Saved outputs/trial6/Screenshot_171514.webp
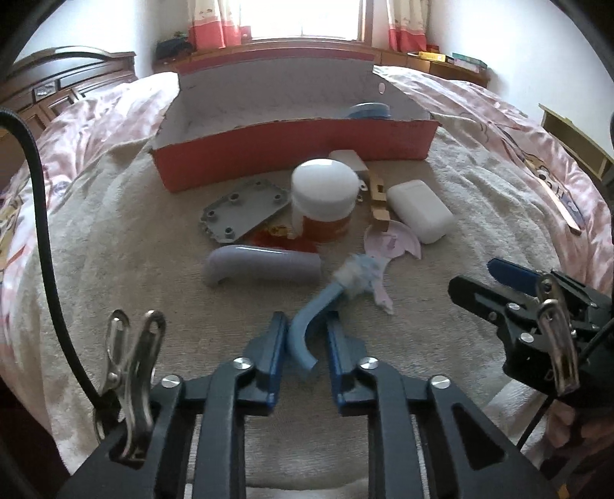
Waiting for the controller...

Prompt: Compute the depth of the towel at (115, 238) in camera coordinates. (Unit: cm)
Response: The depth is 15.4 cm.

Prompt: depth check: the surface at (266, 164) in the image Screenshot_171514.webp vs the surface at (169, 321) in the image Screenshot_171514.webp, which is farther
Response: It's the surface at (266, 164) in the image Screenshot_171514.webp.

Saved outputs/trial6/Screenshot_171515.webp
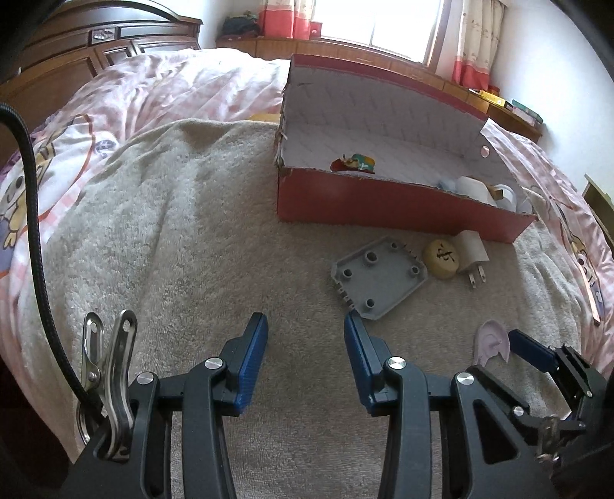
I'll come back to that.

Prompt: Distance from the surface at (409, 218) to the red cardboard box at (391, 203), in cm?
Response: It comes to 2.6 cm.

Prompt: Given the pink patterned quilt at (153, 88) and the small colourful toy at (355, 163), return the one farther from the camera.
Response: It would be the pink patterned quilt.

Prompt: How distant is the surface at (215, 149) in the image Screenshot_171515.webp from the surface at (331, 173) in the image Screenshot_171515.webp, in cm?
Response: roughly 15.2 cm

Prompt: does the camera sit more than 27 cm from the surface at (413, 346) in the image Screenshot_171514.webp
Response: Nope.

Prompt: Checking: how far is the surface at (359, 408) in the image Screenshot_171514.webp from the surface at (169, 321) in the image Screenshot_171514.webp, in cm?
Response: They're about 11.9 cm apart.

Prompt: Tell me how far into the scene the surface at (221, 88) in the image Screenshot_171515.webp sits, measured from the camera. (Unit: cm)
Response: About 31.3 cm.

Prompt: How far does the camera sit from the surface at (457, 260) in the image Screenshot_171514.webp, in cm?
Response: Roughly 15.7 cm.

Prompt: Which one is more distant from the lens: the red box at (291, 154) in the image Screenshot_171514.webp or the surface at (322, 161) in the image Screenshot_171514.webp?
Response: The more distant is the red box at (291, 154) in the image Screenshot_171514.webp.

